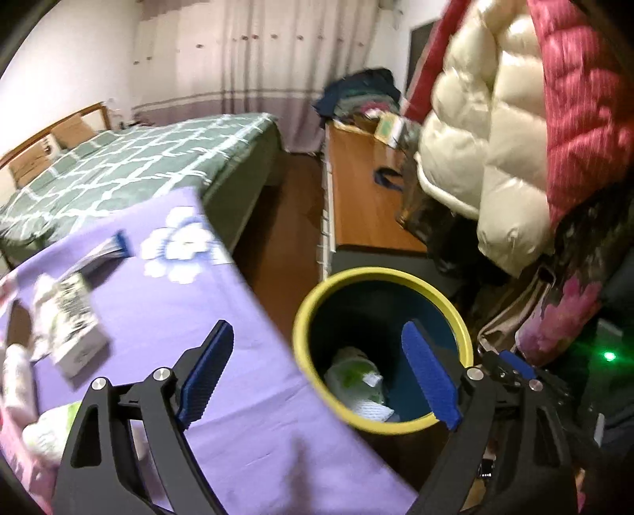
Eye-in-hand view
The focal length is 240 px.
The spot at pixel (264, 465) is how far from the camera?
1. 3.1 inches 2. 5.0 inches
2.
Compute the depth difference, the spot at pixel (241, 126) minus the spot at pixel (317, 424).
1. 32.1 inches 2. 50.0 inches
2.
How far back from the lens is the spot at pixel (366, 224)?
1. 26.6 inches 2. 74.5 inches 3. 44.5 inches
1.
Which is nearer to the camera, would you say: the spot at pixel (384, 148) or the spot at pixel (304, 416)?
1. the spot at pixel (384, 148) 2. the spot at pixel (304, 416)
2.
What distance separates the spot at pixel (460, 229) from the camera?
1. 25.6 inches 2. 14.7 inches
2.
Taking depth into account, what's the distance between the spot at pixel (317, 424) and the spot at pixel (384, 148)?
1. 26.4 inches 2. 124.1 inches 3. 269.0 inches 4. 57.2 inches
4.
